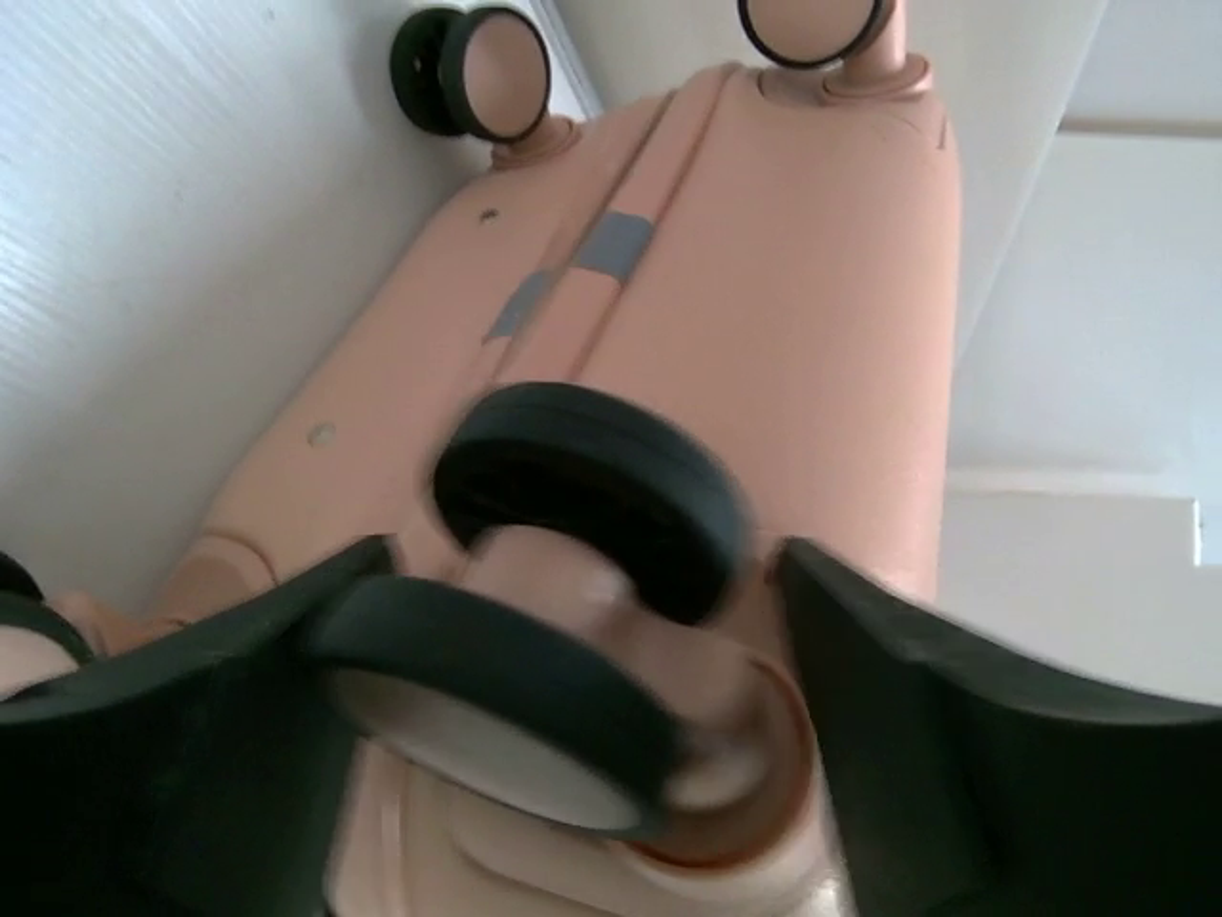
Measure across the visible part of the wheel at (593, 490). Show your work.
True size ≈ 4.9 cm
Edges: (448, 439), (745, 545)
Size in the image = √((745 − 448)² + (545 − 439)²) = 315 px
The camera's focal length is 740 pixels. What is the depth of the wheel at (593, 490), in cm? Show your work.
Distance from the camera = focal length × true size ÷ size in the image = 740 × 4.9 ÷ 315 = 11.5 cm
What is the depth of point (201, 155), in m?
0.249
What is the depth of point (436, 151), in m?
0.357
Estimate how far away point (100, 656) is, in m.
0.180
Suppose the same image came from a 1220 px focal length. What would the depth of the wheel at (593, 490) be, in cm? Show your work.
Distance from the camera = focal length × true size ÷ size in the image = 1220 × 4.9 ÷ 315 = 19.0 cm
